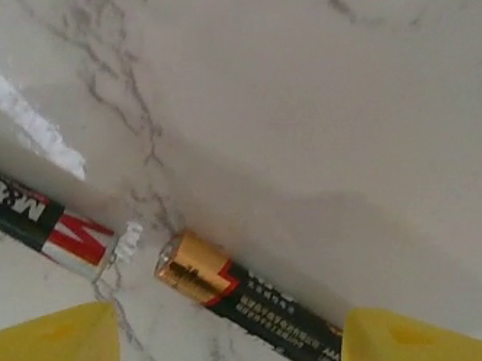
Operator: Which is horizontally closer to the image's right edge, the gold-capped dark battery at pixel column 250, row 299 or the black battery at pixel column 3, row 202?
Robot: The gold-capped dark battery
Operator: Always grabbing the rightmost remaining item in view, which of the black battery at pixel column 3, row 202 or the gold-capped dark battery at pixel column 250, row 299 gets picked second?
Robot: The black battery
